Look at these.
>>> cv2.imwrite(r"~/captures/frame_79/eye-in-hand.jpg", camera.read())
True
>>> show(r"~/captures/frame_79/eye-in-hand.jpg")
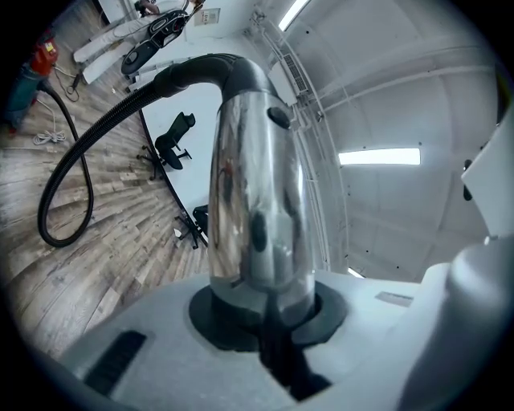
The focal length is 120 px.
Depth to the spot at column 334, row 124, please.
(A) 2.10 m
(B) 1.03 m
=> (A) 2.10 m
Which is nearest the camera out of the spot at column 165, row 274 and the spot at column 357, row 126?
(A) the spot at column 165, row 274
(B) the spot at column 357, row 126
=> (A) the spot at column 165, row 274
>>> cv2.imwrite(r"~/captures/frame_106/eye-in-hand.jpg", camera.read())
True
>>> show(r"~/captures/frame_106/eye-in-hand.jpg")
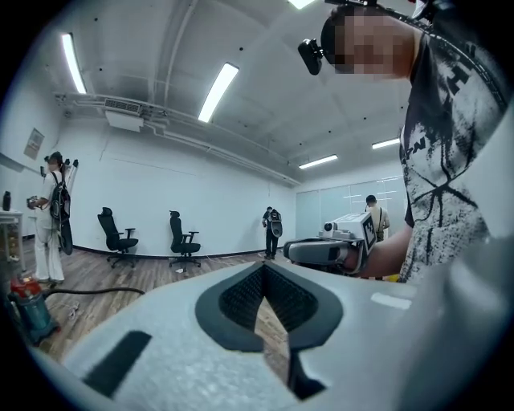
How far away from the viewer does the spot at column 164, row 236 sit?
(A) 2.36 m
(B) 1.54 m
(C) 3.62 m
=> (A) 2.36 m
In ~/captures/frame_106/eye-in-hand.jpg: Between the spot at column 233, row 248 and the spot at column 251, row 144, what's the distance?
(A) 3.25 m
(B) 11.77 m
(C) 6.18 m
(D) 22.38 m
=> (A) 3.25 m
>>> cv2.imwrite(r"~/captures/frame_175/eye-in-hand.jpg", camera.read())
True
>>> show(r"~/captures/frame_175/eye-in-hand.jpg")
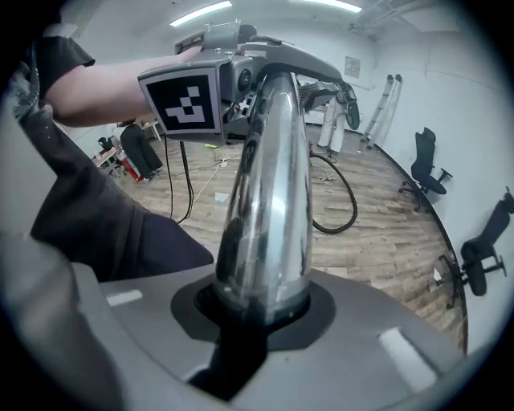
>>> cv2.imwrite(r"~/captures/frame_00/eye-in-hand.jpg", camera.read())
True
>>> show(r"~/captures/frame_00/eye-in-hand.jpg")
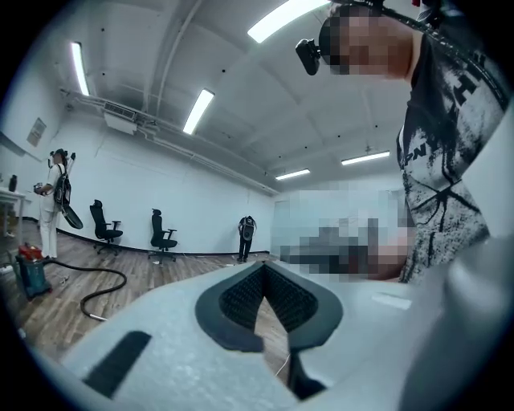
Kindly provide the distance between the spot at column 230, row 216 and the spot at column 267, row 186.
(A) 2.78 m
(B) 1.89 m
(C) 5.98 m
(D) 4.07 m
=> (B) 1.89 m
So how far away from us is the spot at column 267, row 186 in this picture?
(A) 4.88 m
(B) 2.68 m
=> (A) 4.88 m
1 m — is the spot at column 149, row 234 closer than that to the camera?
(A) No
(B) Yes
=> (A) No
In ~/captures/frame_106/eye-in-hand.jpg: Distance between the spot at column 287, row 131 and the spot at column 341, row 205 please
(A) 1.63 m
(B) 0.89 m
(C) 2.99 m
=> (C) 2.99 m
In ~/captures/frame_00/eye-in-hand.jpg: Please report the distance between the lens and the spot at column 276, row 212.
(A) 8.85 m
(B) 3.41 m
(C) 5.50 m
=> (C) 5.50 m
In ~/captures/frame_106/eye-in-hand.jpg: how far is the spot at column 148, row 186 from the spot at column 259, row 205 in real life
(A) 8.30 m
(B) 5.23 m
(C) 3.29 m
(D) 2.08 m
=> (C) 3.29 m
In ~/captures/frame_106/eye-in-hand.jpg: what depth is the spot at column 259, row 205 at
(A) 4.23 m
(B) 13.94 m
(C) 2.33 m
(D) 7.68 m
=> (A) 4.23 m
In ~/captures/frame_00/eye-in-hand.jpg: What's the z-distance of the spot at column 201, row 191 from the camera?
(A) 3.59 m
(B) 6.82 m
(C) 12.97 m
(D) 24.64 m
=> (A) 3.59 m
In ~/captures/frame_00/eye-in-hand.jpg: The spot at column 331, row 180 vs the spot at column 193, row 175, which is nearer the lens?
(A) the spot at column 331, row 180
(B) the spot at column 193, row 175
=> (B) the spot at column 193, row 175
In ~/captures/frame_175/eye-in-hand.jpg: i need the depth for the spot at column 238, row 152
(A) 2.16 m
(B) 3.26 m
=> (A) 2.16 m
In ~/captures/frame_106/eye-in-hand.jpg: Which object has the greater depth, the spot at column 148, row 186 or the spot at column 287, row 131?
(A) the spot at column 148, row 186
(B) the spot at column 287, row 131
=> (B) the spot at column 287, row 131
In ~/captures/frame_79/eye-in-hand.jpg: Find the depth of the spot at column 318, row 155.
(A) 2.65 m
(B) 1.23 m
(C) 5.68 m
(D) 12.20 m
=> (A) 2.65 m
